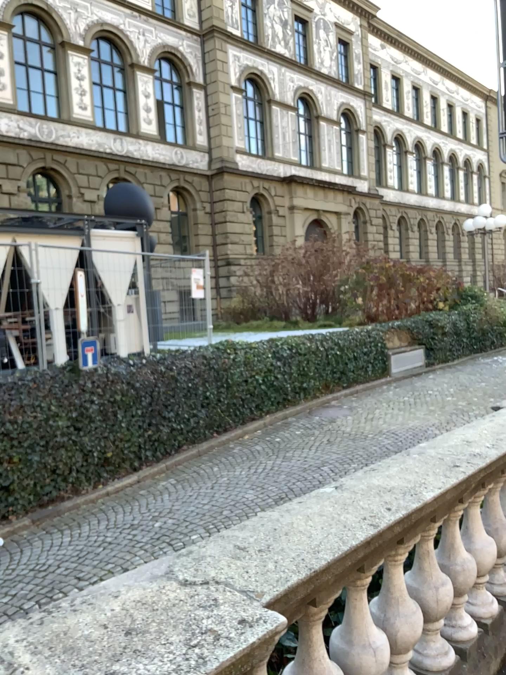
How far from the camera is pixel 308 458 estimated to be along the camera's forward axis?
2176mm

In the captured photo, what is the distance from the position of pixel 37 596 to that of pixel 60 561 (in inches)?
7.2

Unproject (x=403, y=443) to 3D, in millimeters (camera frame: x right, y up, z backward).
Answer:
(642, -478, -2391)

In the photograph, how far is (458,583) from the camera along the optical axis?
2.45 metres

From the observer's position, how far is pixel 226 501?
1.74 metres

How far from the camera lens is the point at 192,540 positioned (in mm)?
1453

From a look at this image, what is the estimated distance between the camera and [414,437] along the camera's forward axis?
2.49m

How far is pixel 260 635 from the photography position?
42.6 inches

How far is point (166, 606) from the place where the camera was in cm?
114

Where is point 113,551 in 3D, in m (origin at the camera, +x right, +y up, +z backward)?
(-0.35, -0.56, -1.43)

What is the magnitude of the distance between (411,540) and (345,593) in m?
0.29

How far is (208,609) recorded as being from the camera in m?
1.13

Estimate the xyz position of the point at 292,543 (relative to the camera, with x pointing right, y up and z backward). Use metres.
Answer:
(0.10, -0.54, -1.42)

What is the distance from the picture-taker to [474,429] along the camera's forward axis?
2.57 meters
